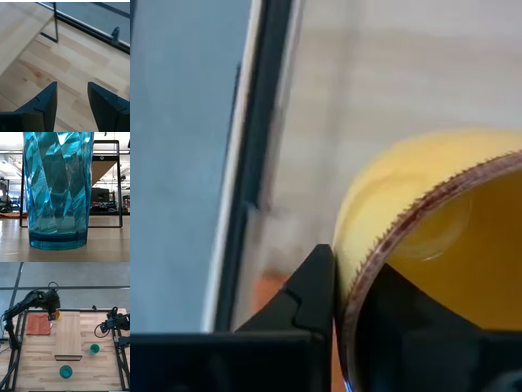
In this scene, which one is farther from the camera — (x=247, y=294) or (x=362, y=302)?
(x=247, y=294)

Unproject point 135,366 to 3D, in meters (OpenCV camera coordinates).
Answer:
(-0.019, 0.017, 0.034)

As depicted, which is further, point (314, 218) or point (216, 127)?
point (216, 127)

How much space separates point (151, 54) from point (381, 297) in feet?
5.732

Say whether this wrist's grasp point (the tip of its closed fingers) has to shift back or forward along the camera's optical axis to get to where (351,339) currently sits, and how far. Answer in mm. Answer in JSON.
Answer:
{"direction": "back", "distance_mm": 32}

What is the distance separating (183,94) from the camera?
1.434 m

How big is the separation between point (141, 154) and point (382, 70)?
1461mm

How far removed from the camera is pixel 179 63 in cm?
145.5

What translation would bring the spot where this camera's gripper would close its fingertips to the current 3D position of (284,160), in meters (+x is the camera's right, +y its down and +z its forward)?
(-0.037, -0.049, 0.174)

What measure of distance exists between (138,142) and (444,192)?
1.655 m

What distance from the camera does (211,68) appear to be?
1411 mm

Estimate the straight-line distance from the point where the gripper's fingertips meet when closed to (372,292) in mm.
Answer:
35

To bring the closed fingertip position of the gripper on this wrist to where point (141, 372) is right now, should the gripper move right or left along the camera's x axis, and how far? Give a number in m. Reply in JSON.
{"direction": "left", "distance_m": 0.023}

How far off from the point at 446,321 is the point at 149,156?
1600 millimetres

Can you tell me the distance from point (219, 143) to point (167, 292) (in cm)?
63.0

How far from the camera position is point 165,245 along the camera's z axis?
1.391 metres

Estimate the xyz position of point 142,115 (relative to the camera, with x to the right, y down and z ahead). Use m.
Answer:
(-0.797, -0.352, 1.484)

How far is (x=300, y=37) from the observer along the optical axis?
0.947 ft

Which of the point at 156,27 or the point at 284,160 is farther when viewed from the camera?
the point at 156,27

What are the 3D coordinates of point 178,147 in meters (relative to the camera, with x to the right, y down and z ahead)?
(-0.607, -0.199, 1.416)

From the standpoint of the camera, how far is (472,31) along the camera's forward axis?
0.258 m

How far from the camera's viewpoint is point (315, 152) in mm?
279

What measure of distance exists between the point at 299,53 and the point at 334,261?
0.781ft

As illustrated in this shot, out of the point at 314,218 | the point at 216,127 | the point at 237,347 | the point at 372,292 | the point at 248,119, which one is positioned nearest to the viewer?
the point at 237,347

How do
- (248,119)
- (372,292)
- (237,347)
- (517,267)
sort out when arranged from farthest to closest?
(248,119), (517,267), (372,292), (237,347)

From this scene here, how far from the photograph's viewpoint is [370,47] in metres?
0.275

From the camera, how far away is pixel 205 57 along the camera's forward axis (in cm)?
142.2
